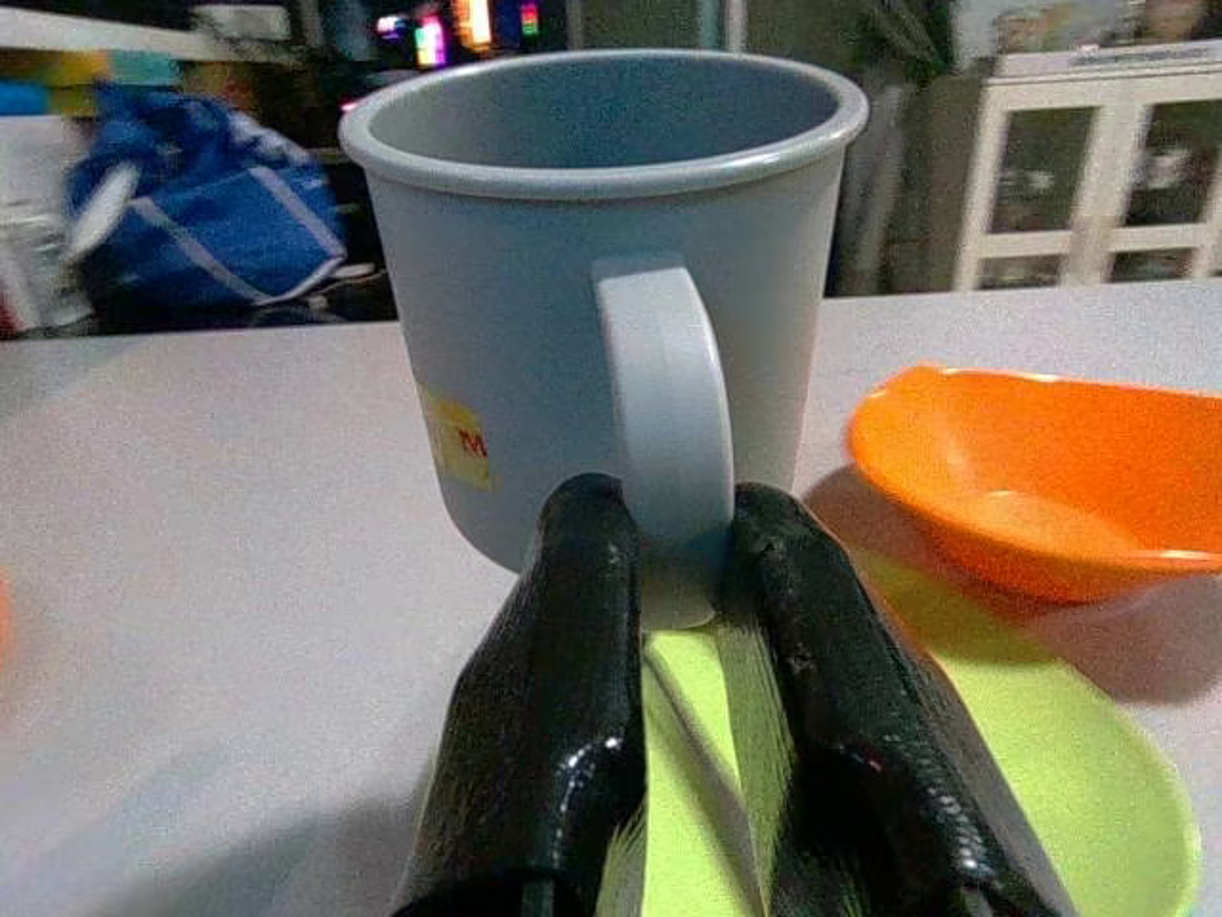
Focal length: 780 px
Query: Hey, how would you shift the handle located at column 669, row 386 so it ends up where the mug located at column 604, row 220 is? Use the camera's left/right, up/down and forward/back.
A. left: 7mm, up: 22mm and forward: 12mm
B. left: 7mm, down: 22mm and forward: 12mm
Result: A.
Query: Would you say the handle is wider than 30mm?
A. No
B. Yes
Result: A.
